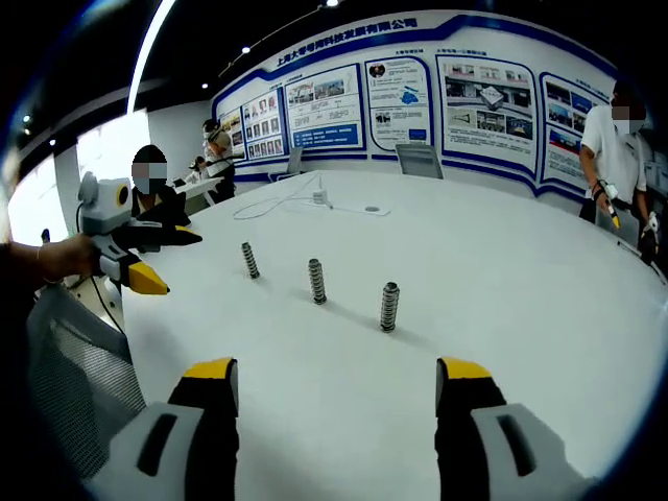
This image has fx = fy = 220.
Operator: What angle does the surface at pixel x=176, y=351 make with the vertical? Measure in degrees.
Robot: roughly 90°
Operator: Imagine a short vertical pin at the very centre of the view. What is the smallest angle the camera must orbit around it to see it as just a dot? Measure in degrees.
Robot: roughly 62°
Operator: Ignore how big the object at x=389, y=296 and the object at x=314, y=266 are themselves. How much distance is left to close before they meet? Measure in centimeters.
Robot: roughly 7.7 centimeters
